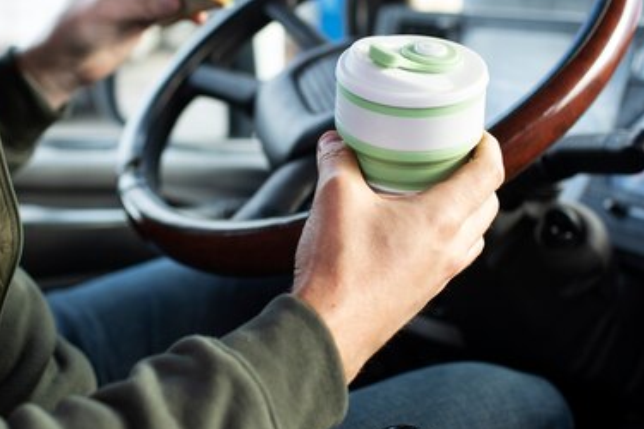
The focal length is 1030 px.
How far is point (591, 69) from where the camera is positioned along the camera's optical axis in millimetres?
856

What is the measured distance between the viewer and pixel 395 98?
0.65 meters

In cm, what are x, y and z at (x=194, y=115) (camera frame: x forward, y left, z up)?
(217, 27, 21)

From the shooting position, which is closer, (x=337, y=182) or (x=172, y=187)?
(x=337, y=182)

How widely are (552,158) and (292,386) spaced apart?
440mm

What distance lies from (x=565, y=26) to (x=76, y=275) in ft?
2.89

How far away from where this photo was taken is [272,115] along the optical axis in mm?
1109

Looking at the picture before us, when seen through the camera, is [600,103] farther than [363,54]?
Yes

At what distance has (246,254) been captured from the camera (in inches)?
35.6

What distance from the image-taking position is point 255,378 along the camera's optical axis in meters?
0.62

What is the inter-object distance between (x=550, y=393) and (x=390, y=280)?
0.47 metres

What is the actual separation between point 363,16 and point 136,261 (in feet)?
1.92

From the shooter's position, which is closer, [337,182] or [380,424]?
[337,182]

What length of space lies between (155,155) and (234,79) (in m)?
0.13

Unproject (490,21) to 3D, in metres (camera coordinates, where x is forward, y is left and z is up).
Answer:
(1.39, -0.23, 0.26)

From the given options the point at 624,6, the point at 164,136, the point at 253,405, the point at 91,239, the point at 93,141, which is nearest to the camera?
the point at 253,405

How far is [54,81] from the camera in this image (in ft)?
4.18

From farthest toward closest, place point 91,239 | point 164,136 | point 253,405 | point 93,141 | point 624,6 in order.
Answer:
point 93,141, point 91,239, point 164,136, point 624,6, point 253,405

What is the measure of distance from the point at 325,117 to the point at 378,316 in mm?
359

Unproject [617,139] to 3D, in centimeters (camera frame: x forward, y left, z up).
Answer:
(94, -26, 7)

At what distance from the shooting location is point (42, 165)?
195 centimetres

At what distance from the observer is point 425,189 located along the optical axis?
0.71 metres

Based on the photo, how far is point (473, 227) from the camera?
28.3 inches
